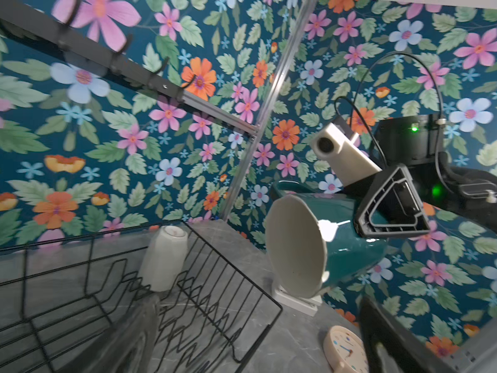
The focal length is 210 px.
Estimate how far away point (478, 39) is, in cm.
57.8
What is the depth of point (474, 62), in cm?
58.2
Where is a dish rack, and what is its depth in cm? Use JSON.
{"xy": [57, 292], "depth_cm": 37.6}
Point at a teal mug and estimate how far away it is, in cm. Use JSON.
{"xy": [318, 251], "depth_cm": 15.7}
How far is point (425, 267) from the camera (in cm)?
63.4
